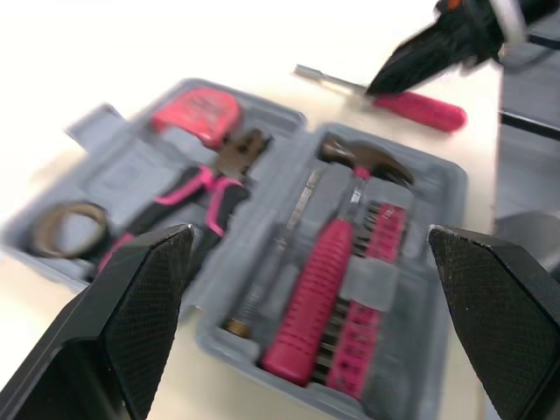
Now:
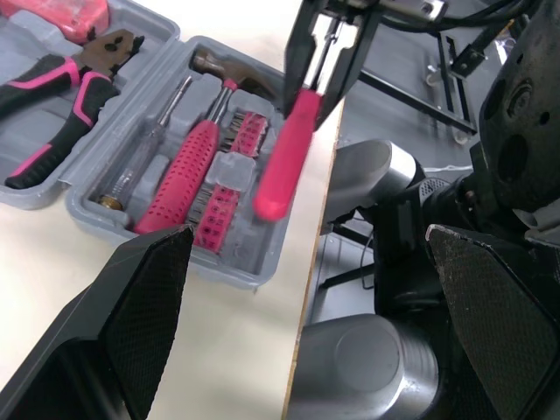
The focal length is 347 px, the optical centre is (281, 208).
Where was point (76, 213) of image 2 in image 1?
[205, 345]
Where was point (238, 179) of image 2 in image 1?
[378, 294]
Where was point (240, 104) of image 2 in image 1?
[374, 195]
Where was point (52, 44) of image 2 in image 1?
[193, 154]
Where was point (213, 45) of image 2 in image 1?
[341, 131]
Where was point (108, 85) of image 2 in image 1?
[239, 190]
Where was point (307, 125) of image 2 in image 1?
hidden
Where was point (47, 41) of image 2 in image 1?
[189, 152]
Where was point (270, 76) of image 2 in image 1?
[407, 158]
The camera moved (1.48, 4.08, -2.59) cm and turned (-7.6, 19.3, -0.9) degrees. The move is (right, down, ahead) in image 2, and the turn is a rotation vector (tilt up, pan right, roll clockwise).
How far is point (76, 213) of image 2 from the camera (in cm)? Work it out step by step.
Match in image 1: (205, 345)
Lens distortion: small
Without the rotation = (205, 345) rotated by (7.6, -19.3, 0.9) degrees = (72, 307)
Disparity in y = 307 - 213 = 94 px
Pixels from centre = 307 - 208 = 99 px
Depth = (focal length * move down - pixels from centre * move ahead) / disparity = (347 * 4.08 - 99 * (-2.59)) / 94 = (1415.76 - (-256.41)) / 94 = 1672.17 / 94 = 17.8 cm
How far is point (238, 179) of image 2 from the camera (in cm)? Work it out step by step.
Match in image 1: (378, 294)
Lens distortion: small
Without the rotation = (378, 294) rotated by (7.6, -19.3, 0.9) degrees = (257, 244)
Disparity in y = 244 - 179 = 65 px
Pixels from centre = 244 - 208 = 36 px
Depth = (focal length * move down - pixels from centre * move ahead) / disparity = (347 * 4.08 - 36 * (-2.59)) / 65 = (1415.76 - (-93.24)) / 65 = 1509 / 65 = 23.2 cm
